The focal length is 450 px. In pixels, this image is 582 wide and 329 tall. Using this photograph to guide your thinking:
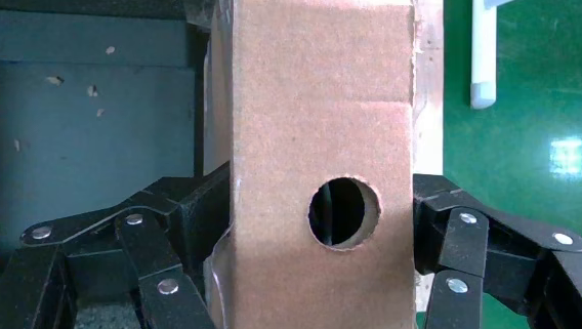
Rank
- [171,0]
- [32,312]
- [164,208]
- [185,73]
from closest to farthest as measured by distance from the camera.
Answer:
1. [32,312]
2. [164,208]
3. [171,0]
4. [185,73]

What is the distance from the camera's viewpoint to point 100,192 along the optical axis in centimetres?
39.4

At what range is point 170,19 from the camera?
1.233 ft

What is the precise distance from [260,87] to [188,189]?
36 mm

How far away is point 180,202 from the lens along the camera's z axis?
0.387 ft

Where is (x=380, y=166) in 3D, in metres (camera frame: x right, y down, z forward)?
(0.025, 0.000, 0.124)

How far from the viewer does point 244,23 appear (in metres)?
0.115

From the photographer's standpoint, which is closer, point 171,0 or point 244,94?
point 244,94

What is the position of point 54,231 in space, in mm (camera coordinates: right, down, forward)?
(-56, 16, 105)

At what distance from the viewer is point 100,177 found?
0.393m

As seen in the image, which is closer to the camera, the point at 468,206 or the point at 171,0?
the point at 468,206

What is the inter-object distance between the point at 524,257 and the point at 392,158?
4.0cm

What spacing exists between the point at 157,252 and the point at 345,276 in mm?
53

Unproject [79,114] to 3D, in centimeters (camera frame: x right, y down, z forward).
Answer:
(-18.4, -4.4, 38.1)

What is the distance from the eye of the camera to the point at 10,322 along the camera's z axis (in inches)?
3.13

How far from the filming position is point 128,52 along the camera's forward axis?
374 mm

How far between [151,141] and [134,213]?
11.81 inches

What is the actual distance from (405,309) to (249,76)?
7.7 cm

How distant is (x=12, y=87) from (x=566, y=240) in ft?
1.321

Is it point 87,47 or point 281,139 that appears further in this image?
point 87,47

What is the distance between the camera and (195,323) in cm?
8.0

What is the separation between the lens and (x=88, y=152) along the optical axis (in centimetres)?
38.7

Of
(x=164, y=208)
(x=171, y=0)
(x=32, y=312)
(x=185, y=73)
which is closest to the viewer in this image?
(x=32, y=312)
